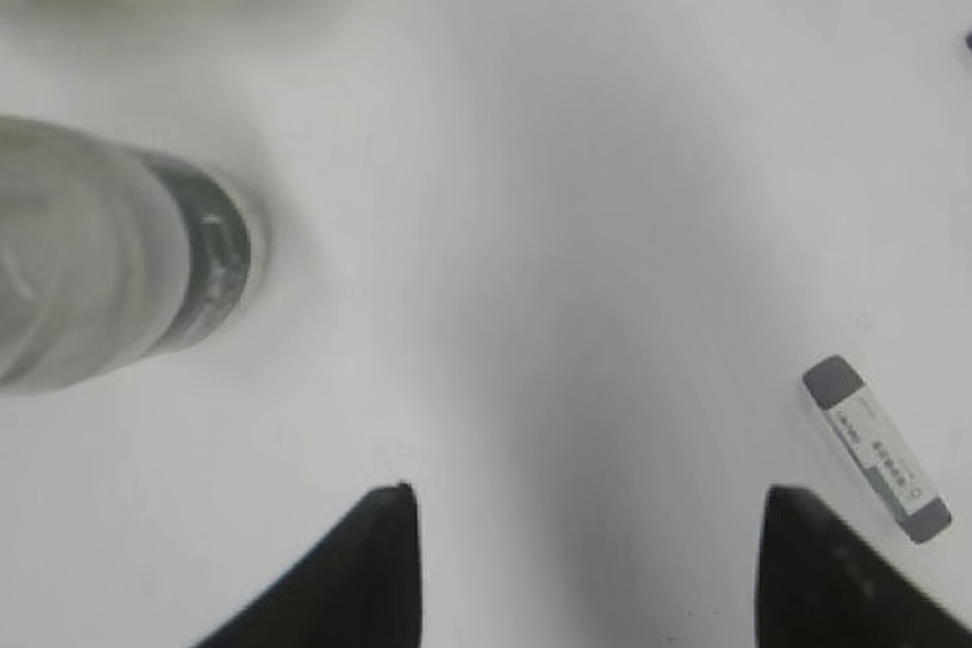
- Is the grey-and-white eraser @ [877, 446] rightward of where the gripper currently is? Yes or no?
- yes
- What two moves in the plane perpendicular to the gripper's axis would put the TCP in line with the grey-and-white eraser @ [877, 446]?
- It's 9.9 centimetres right and 8.4 centimetres down.
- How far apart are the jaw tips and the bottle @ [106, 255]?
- 11.6 centimetres in a straight line.
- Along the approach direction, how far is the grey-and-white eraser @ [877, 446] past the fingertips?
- 17.6 centimetres forward.
